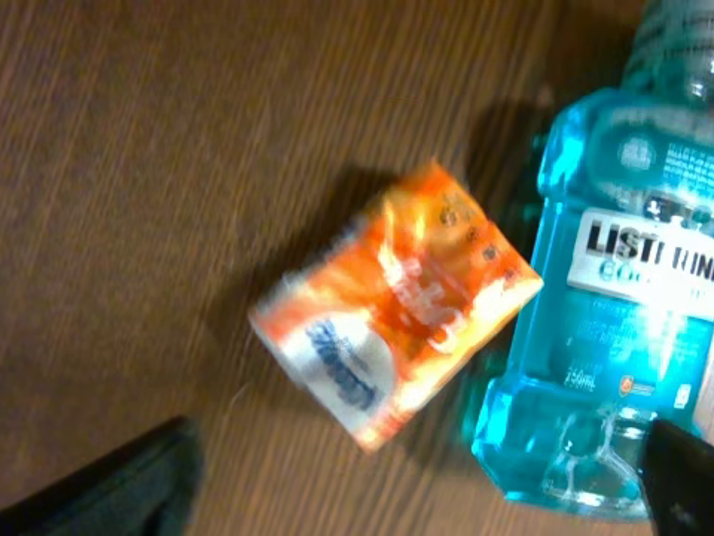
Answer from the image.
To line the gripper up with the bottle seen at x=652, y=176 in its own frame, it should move 2.8 inches to the right and 1.4 inches up.
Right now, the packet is 2.2 inches from the gripper tips.
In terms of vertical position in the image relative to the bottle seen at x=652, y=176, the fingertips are further down.
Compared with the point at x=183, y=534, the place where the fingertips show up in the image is higher.
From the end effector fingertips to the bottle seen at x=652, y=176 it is 4.3 inches.
